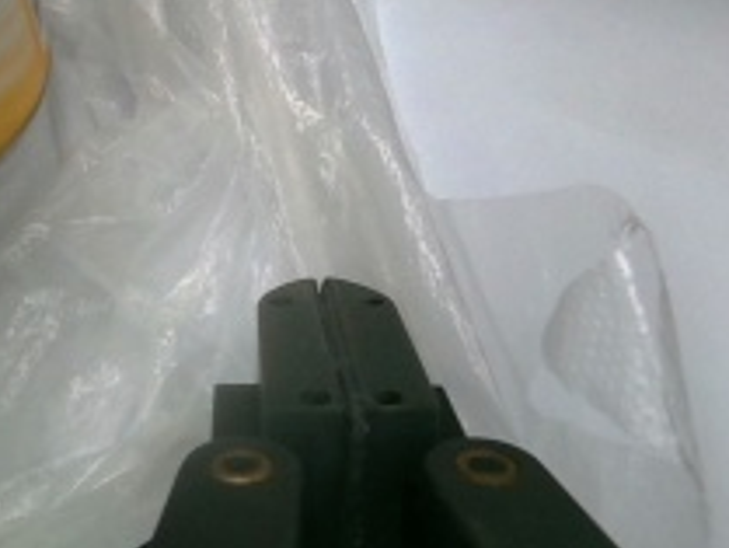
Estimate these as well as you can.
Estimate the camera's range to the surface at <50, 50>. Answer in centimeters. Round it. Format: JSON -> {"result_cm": 12}
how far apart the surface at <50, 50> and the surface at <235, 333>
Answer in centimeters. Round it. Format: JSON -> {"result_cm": 6}
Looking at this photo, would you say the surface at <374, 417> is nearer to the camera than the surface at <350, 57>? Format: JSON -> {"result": true}
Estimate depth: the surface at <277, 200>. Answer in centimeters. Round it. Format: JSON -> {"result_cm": 11}
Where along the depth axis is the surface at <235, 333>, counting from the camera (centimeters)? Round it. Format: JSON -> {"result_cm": 10}
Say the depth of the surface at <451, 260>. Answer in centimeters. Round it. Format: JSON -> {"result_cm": 11}
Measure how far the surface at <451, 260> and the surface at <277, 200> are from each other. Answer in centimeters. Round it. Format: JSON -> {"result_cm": 3}
